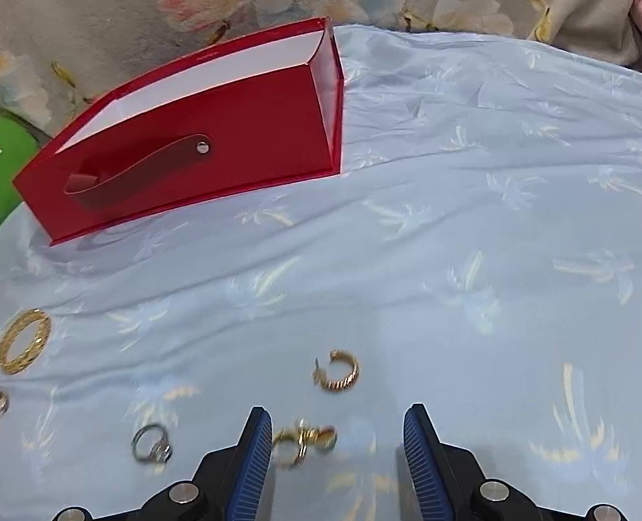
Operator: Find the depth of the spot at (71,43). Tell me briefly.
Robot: I'd estimate 19.5 inches.
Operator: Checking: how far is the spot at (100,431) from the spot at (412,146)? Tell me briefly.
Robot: That's roughly 11.9 inches.
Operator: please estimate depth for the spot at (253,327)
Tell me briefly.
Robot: Looks like 7.5 inches.
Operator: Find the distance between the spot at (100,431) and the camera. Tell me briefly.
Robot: It's roughly 6.2 inches from the lens.
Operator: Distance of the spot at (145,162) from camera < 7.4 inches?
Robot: No
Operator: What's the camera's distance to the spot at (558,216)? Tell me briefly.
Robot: It's 8.3 inches away.
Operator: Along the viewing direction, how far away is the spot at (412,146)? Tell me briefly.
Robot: It's about 12.3 inches away.
